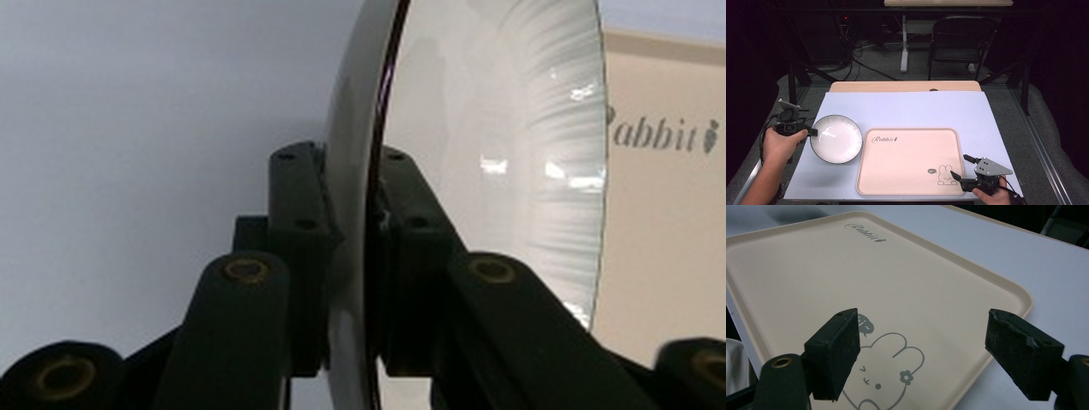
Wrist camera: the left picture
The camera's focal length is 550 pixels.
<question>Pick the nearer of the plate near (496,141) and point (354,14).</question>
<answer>the plate near (496,141)</answer>
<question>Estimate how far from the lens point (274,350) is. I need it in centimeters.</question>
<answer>6.0 centimeters</answer>
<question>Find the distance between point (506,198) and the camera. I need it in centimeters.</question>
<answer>19.4 centimeters</answer>
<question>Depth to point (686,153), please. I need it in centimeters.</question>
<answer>31.3 centimeters</answer>
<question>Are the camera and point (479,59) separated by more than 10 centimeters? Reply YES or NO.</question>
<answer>YES</answer>
